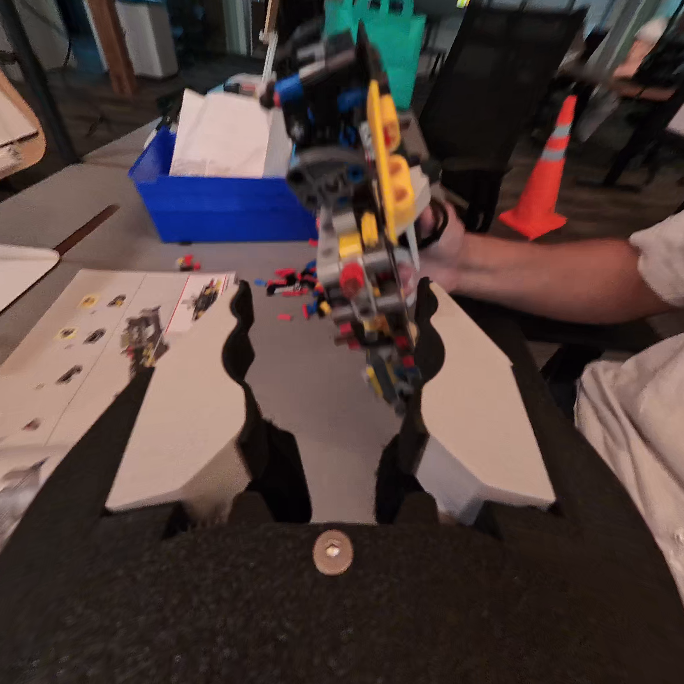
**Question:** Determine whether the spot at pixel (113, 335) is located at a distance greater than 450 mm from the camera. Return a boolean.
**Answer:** false

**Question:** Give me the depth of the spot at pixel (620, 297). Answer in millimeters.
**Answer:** Somewhere near 375 mm.

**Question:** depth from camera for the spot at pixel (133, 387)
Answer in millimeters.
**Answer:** About 84 mm from the camera.

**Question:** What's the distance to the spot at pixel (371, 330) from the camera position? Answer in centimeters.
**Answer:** About 14.3 cm from the camera.

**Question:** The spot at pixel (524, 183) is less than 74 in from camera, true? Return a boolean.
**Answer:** false

